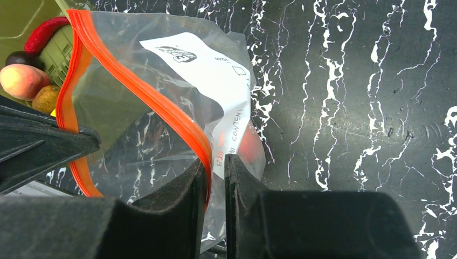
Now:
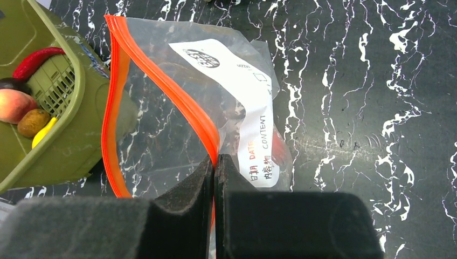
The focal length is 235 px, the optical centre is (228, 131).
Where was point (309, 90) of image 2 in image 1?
[353, 67]
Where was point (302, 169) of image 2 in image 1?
[339, 159]
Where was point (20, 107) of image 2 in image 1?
[33, 84]
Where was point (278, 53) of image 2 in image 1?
[317, 21]
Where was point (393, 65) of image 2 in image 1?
out of view
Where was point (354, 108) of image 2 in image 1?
[410, 89]
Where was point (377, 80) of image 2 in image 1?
[445, 55]
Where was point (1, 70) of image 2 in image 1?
[12, 43]
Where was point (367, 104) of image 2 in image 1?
[427, 86]
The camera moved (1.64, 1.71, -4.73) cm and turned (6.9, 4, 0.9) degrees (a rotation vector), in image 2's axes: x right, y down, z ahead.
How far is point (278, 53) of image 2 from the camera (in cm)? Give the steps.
In image 1: (317, 21)
Lens distortion: small
Without the rotation = (317, 21) rotated by (-6.9, -4, -0.9) degrees = (294, 55)
Disparity in x = 294 - 278 = 16 px
Pixels from centre = 294 - 228 = 66 px
Depth = (focal length · move right - pixels from centre · move ahead) / disparity = (235 · 1.64 - 66 · (-4.73)) / 16 = (385.4 - (-312.18)) / 16 = 697.58 / 16 = 43.6 cm
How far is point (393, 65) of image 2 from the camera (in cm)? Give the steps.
In image 1: out of view, so can't triangulate
Depth ≈ 37.7 cm
